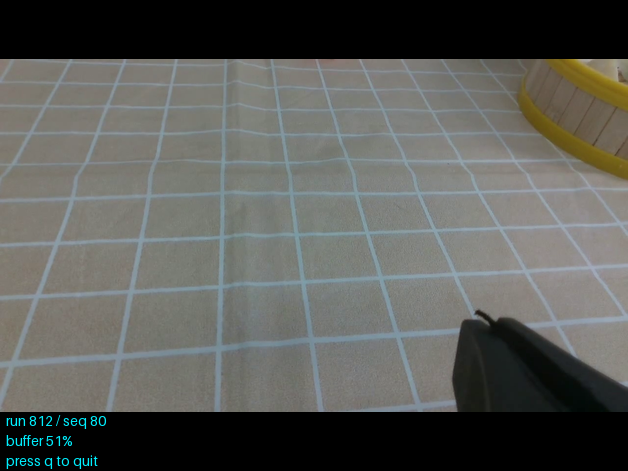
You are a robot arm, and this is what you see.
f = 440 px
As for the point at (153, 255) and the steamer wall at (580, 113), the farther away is the steamer wall at (580, 113).
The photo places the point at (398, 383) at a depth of 22.4 cm.
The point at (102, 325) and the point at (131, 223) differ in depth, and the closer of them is the point at (102, 325).
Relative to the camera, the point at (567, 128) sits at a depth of 38.6 cm.
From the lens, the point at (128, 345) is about 22.4 cm away.
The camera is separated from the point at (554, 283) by 28.0 cm.
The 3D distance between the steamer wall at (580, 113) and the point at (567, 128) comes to 1.7 cm.
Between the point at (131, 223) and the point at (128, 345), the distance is 8.9 cm.
